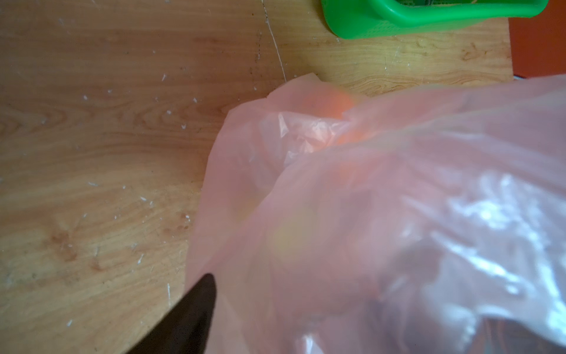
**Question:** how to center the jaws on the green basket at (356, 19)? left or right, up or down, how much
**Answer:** 7.8 centimetres right; 13.0 centimetres up

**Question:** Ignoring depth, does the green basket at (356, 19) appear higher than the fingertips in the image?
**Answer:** yes

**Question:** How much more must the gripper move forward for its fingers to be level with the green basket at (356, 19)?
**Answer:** 20.0 centimetres

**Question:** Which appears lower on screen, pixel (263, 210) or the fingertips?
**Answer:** the fingertips

